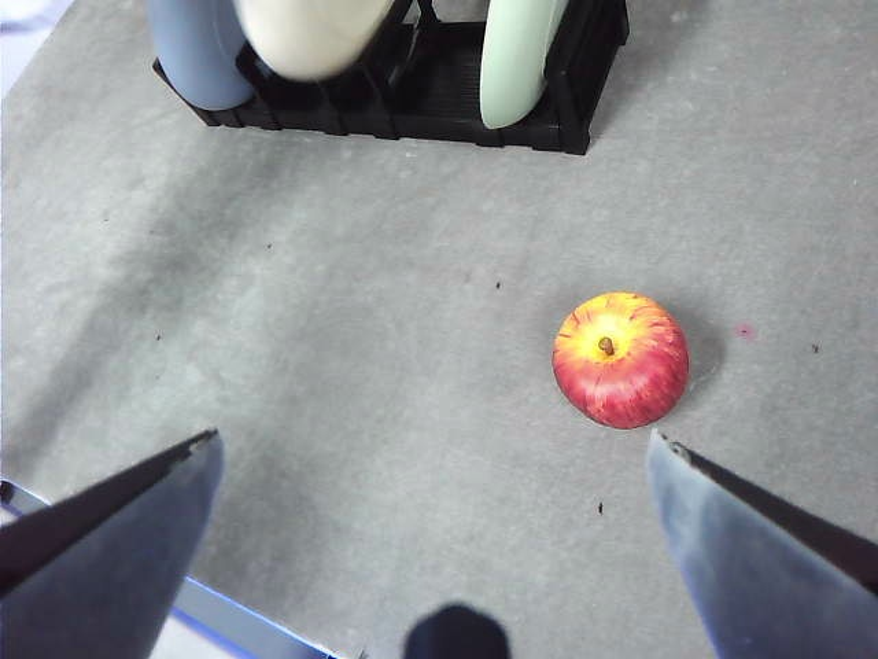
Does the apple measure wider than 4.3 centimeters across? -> yes
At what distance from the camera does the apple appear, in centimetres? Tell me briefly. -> Close to 32.1 centimeters.
